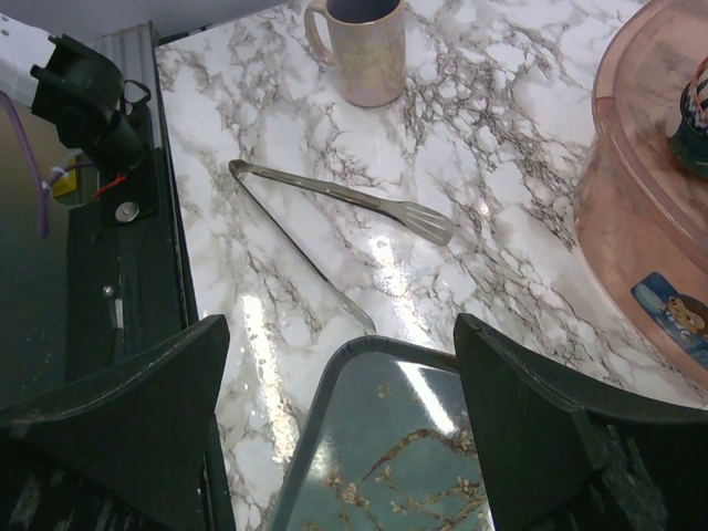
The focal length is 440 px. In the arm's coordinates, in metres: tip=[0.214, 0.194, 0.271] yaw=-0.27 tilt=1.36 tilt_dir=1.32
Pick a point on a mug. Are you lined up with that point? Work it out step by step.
Mug: pixel (367, 28)
Where the gripper would land if lowered straight down: (383, 429)
Gap right in the picture ≈ 0.008 m, after correcting for the viewing angle (in raw pixels, the point is left of the landing spot)
Gap up in the picture ≈ 0.378 m
Picture right, in the arm's axes = (cos(yaw), sin(yaw)) = (cos(-0.27), sin(-0.27)) = (0.964, -0.267)
Picture up, in the arm's axes = (-sin(yaw), cos(yaw)) = (0.267, 0.964)
Move = gap right · picture right + gap up · picture up = 0.008 · (0.964, -0.267) + 0.378 · (0.267, 0.964) = (0.109, 0.362) m
Target = tip + move = (0.214, 0.194) + (0.109, 0.362) = (0.323, 0.556) m
Distance to move = √(0.109² + 0.362²) = 0.378 m
Lined up (within 0.02 m)? 0.378 ≥ 0.02, so no
